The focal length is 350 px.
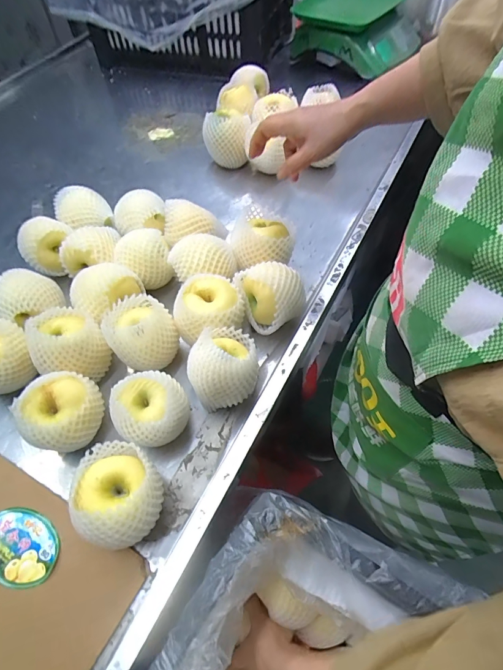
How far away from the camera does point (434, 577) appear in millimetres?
300

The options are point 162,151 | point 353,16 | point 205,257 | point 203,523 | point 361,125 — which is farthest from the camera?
point 353,16

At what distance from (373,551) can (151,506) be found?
0.222 metres

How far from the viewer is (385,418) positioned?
37.6 cm

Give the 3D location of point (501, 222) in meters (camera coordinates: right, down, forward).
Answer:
(0.127, -0.054, 0.186)

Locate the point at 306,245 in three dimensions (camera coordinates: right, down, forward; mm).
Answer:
(93, -144, 628)

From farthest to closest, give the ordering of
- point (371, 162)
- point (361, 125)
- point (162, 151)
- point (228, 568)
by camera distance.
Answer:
point (162, 151) → point (371, 162) → point (361, 125) → point (228, 568)

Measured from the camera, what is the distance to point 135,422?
0.370 meters

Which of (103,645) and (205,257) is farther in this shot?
(205,257)

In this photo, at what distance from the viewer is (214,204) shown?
72.5 cm

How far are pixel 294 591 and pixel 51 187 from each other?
840 millimetres

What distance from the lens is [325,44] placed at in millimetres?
953

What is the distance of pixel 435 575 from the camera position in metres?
0.301

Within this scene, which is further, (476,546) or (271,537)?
(476,546)

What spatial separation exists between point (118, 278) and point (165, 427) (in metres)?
0.227

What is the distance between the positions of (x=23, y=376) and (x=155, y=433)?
0.216 meters

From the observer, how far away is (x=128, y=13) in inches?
36.83

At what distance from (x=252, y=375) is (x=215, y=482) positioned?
0.424 feet

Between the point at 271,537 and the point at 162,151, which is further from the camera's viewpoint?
the point at 162,151

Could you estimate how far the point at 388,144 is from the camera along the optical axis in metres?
0.746

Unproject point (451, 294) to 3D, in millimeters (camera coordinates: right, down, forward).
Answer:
(118, -21, 212)

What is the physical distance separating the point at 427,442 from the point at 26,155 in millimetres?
968

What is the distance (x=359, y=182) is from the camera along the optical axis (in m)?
0.717
